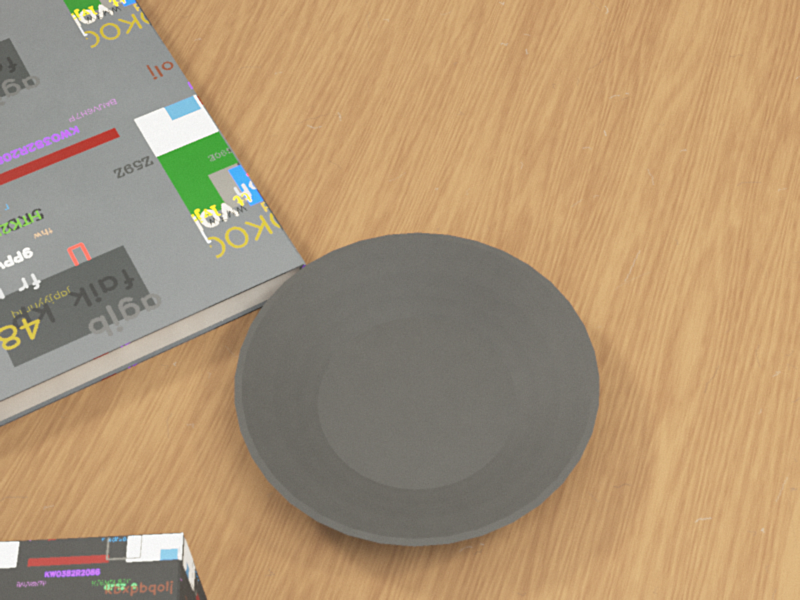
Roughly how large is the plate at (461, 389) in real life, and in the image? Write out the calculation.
True span: about 14.6 cm
Opposite edges: (235, 389), (598, 389)
Apparent span = 598 - 235 = 363 px
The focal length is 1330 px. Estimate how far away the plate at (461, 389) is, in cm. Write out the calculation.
Distance from the camera = focal length * true span / apparent span = 1330 * 14.6 / 363 = 53.5 cm
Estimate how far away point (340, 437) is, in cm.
54.2
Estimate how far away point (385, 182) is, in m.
0.624
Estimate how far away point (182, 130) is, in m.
0.622
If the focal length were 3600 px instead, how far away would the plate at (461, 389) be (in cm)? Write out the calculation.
Distance from the camera = focal length * true span / apparent span = 3600 * 14.6 / 363 = 144.8 cm
